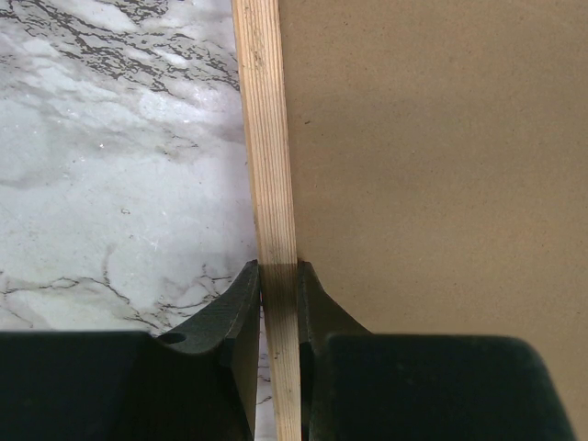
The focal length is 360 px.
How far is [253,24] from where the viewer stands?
0.123 meters

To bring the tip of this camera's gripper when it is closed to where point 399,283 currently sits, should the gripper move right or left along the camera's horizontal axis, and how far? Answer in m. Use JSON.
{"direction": "right", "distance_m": 0.053}

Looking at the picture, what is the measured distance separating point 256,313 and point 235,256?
0.050 metres

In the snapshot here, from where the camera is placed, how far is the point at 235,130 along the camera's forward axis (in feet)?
0.472

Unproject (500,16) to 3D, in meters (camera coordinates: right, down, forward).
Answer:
(0.078, -0.080, 0.136)

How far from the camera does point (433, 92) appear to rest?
141 millimetres

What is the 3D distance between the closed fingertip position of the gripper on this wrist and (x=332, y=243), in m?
0.025

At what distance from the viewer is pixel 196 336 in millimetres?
74

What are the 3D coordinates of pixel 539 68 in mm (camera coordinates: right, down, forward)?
(97, -63, 143)

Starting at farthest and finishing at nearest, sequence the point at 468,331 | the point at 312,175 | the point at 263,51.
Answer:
the point at 468,331 > the point at 312,175 > the point at 263,51

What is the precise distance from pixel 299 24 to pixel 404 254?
0.103 metres

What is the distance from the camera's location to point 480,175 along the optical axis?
0.152 m

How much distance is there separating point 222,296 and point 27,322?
109 mm

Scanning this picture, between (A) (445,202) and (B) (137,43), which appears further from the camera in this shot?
(A) (445,202)

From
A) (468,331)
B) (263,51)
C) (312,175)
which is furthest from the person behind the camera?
(468,331)

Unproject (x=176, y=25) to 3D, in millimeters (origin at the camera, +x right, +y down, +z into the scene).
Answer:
(-44, -74, 131)

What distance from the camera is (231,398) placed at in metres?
0.070

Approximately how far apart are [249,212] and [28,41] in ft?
0.327

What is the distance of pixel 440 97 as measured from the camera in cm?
14.2

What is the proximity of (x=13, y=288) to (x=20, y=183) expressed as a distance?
4.5cm

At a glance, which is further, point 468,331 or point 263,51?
point 468,331

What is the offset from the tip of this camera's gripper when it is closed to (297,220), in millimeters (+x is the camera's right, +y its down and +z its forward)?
(7, -20, 2)

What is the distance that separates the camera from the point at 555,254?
0.167 meters

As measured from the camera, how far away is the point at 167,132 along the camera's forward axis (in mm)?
141

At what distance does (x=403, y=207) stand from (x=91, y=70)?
0.133m

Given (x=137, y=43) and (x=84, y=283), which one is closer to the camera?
(x=137, y=43)

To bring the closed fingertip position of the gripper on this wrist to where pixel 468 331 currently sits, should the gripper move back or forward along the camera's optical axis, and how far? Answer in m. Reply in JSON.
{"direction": "forward", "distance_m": 0.024}
